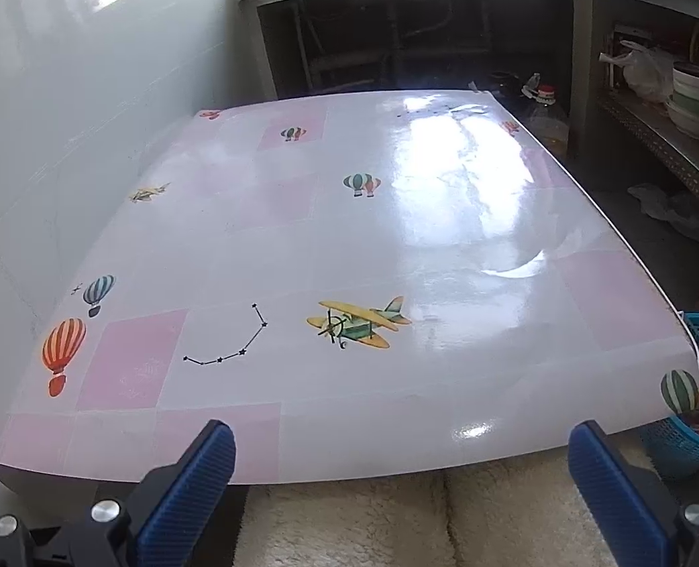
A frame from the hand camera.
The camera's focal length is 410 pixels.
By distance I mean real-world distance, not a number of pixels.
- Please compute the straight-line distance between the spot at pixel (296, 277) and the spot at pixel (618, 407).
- approx. 25.5 centimeters
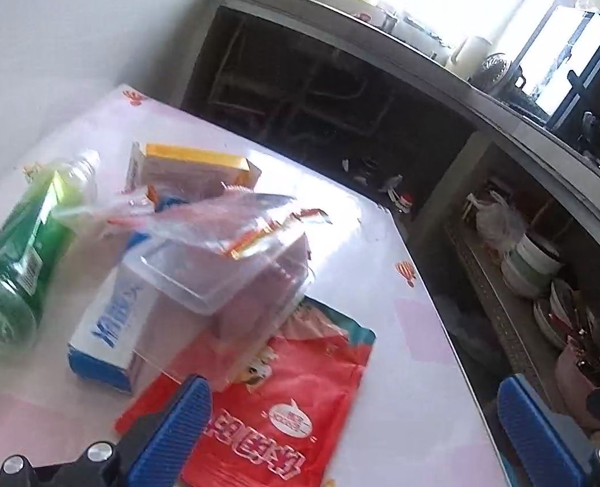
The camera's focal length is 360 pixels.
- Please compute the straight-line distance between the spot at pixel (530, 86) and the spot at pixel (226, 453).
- approx. 188.7 centimeters
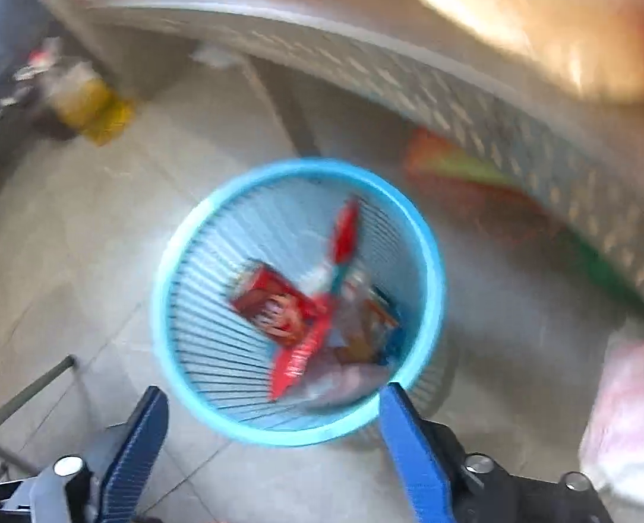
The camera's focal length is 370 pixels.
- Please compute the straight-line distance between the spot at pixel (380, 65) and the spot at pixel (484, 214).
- approx. 36.8 centimeters
